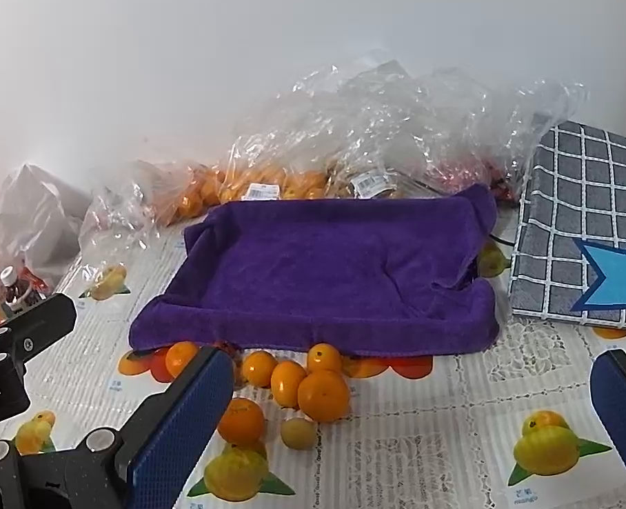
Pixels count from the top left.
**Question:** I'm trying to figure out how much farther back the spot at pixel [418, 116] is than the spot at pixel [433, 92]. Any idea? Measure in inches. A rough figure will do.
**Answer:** roughly 4 in

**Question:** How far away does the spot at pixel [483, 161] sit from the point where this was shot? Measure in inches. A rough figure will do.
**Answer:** roughly 20 in

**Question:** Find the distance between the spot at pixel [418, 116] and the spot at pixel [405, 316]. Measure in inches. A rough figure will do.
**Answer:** roughly 12 in

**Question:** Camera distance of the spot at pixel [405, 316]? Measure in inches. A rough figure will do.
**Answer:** roughly 16 in

